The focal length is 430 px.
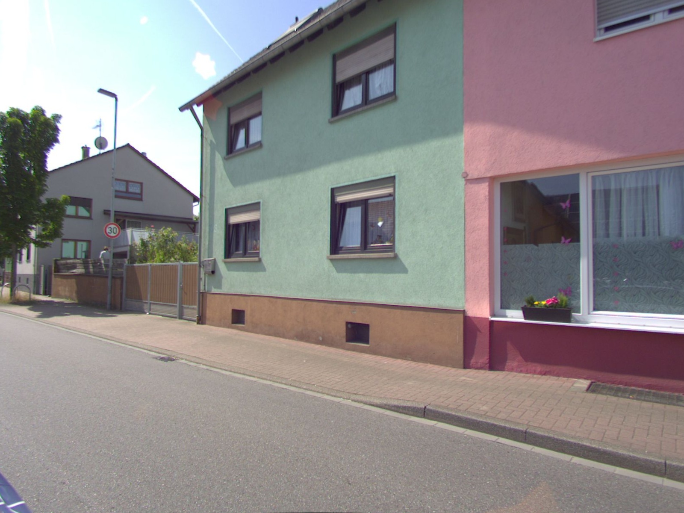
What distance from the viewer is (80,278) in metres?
18.4

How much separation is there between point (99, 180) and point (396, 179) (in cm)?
2693

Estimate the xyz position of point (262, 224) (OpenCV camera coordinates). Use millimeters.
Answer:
(-1972, -768, 10490)

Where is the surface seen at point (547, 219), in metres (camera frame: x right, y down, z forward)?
(3.28, -0.57, 7.02)

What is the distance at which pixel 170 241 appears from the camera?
721 inches

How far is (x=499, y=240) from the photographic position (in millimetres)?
6158

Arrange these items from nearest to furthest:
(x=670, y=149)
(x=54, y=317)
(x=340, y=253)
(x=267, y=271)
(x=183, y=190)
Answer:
1. (x=670, y=149)
2. (x=340, y=253)
3. (x=267, y=271)
4. (x=54, y=317)
5. (x=183, y=190)

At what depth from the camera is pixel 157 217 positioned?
30.3 metres

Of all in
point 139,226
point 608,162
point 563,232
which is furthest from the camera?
point 139,226

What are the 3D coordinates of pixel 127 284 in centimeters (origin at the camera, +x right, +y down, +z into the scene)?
(-798, 99, 1542)

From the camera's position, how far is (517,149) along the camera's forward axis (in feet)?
19.7

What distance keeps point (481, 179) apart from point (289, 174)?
4371 mm

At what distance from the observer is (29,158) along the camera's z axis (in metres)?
17.7

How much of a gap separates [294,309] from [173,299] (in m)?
5.82

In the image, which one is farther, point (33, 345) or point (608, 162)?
point (33, 345)

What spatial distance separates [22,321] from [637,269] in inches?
621

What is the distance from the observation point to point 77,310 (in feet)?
53.5

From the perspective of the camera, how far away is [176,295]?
42.2ft

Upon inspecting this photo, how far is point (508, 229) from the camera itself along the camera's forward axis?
623cm

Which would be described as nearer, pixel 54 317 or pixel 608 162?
pixel 608 162

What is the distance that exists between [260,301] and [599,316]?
656cm

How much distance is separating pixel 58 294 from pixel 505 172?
2184 cm

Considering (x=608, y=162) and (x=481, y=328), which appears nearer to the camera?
(x=608, y=162)
